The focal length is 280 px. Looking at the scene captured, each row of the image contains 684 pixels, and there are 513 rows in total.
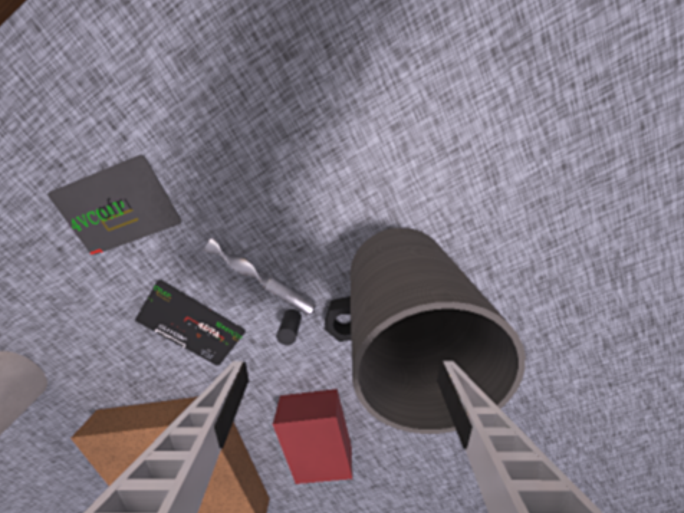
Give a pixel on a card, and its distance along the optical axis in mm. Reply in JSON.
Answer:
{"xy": [188, 324], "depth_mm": 251}

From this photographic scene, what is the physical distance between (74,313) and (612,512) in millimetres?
642

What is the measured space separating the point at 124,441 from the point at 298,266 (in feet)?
0.80

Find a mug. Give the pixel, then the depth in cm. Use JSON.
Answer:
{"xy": [423, 336], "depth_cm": 20.6}

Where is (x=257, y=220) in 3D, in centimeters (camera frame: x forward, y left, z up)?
(21.4, 6.5, 2.8)

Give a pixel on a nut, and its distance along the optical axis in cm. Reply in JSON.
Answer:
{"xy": [338, 326], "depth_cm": 24.0}

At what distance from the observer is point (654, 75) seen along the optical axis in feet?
0.57

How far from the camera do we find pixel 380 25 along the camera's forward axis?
167 mm

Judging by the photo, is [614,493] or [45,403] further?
[614,493]

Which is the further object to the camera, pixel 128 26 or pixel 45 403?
pixel 45 403

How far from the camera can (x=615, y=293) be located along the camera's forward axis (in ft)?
0.76

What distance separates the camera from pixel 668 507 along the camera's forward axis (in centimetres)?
34.2

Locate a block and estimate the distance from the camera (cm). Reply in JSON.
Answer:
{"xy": [313, 436], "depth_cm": 25.9}

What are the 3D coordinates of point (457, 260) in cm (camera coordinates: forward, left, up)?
(22.4, -9.3, -0.4)

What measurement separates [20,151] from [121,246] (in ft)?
0.29

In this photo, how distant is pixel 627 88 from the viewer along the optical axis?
177 mm

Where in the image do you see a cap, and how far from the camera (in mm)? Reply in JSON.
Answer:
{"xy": [289, 326], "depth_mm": 221}

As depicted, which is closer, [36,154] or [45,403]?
[36,154]

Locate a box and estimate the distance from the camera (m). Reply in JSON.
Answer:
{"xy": [141, 424], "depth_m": 0.266}

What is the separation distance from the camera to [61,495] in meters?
0.36

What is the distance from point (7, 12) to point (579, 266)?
0.87 m

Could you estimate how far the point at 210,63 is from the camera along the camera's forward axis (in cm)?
17.6

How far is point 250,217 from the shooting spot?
21.4 cm
